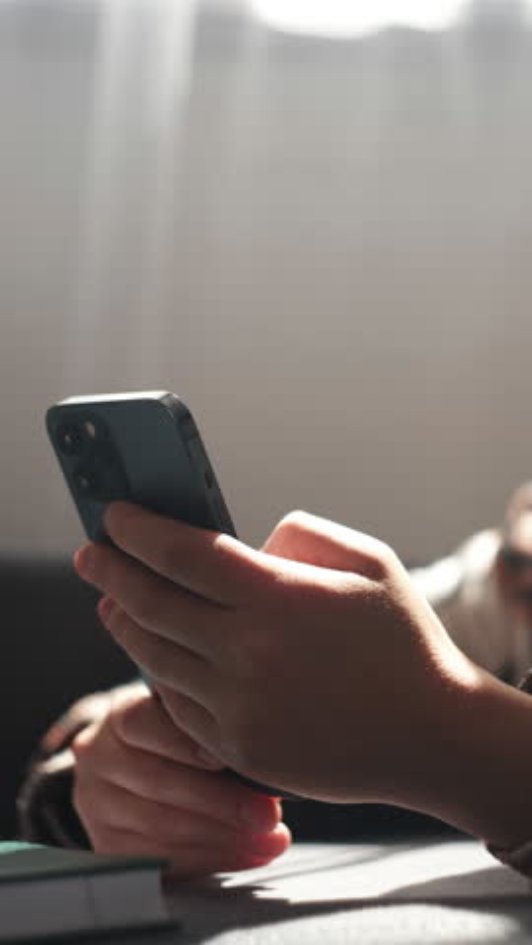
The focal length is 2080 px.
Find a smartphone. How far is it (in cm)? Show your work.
Pixel: (136, 465)
Endpoints: (93, 398), (294, 796)
Apparent size = √((294 - 93)² + (796 - 398)²) = 446 px
True size ≈ 14.0 cm
Distance = focal length · true size / apparent size = 2080 · 14.0 / 446 = 65.3 cm
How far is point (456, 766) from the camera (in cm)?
63.1
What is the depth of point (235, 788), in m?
0.718
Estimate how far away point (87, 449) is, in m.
0.676
